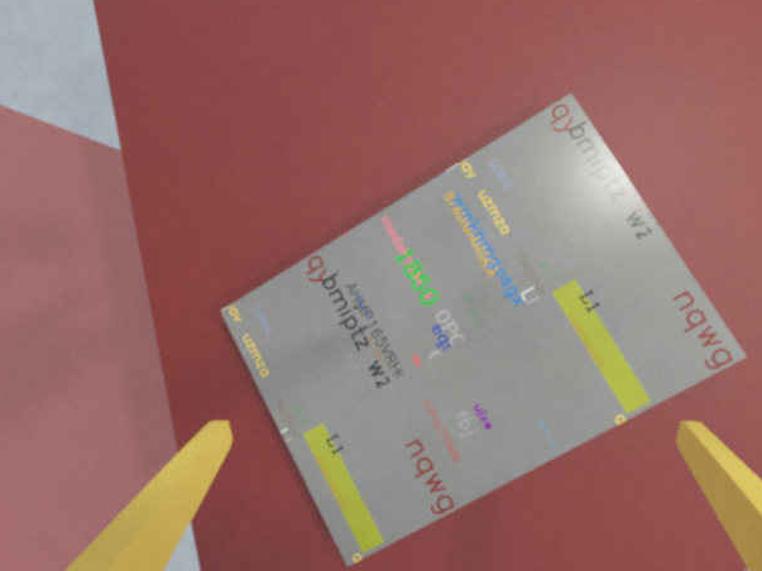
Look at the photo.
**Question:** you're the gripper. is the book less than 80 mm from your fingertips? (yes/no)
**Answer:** No.

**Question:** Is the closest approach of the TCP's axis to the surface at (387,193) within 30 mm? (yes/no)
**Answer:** No.

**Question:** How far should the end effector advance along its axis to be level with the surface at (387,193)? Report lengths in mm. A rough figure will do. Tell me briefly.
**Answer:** Looks like 181 mm.

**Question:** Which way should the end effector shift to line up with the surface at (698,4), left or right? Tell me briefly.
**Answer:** The answer is right.

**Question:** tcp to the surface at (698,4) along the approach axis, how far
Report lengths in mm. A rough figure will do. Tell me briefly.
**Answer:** Around 203 mm to go.

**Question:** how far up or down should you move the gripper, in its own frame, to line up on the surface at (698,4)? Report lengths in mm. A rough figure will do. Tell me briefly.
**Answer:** Target offset 123 mm up.

